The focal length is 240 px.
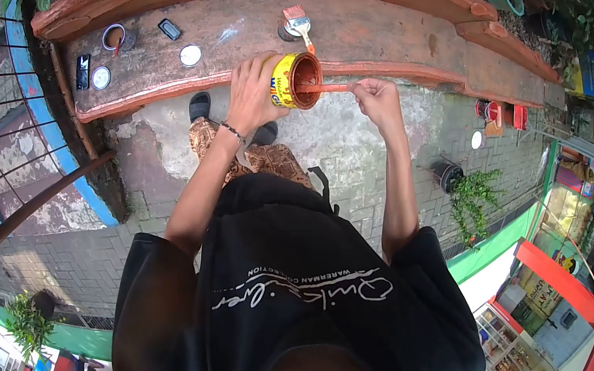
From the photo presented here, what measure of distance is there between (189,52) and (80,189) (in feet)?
3.013

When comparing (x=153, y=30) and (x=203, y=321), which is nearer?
(x=203, y=321)

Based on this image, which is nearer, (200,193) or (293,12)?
(200,193)

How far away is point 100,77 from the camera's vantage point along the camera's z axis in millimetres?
692

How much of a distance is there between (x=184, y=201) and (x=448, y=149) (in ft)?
7.019

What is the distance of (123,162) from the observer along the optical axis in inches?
46.15

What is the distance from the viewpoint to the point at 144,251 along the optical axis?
27.4 centimetres

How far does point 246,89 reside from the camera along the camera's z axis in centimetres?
39.1

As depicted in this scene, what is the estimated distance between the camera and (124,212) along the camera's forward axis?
1.224m

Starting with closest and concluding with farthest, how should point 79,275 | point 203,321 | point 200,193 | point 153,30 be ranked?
point 203,321
point 200,193
point 153,30
point 79,275

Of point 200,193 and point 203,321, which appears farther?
point 200,193

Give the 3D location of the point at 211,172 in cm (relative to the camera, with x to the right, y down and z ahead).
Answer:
(-14.4, -2.1, 38.5)

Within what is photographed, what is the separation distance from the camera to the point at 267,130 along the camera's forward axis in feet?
4.343

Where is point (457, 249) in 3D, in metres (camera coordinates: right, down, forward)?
(2.282, 0.901, 2.746)

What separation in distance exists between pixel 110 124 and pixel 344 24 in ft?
4.411

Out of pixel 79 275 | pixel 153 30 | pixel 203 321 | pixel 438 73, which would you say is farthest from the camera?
pixel 79 275

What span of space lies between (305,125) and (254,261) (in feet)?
4.099

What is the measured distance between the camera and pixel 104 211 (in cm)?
103.6

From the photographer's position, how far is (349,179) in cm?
163.6

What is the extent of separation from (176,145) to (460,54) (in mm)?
1842

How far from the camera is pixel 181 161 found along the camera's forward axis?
128.1 centimetres

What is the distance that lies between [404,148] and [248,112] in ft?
0.898

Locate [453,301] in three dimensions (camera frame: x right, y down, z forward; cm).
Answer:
(18.8, 13.7, 21.6)
